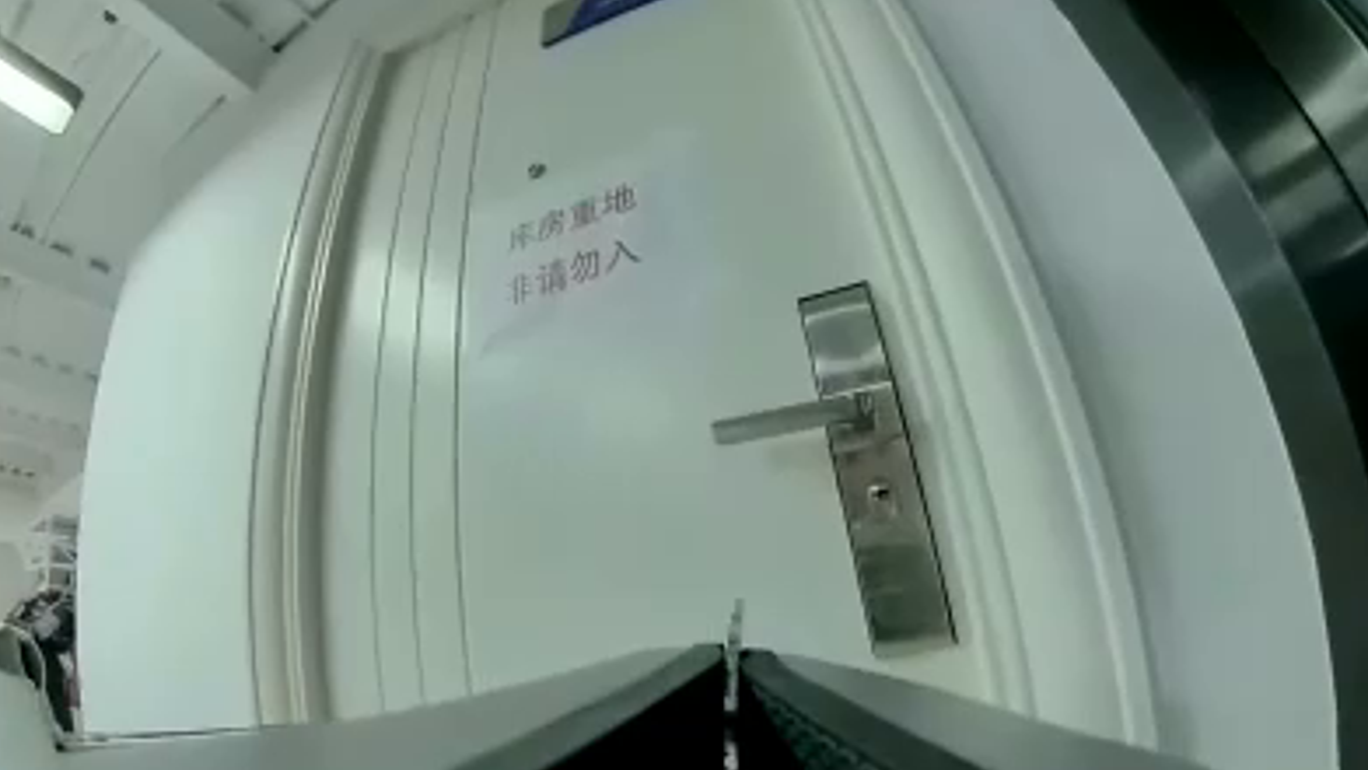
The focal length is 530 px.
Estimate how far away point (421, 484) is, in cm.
59.9
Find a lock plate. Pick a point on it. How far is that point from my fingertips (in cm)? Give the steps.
Where the fingertips would meet: at (725, 640), depth ~ 10.7 cm
Lock plate: at (876, 474), depth ~ 44.5 cm
Forward = object depth - fingertip depth = 44.5 - 10.7 = 33.8 cm
Right of the fingertips ~ 10.9 cm
Down from the fingertips ~ 1.8 cm
Straight-line distance = sqrt(forward**2 + right**2 + down**2) = sqrt(33.8**2 + 10.9**2 + 1.8**2) = 35.6 cm
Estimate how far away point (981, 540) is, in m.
0.390
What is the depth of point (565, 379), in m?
0.573
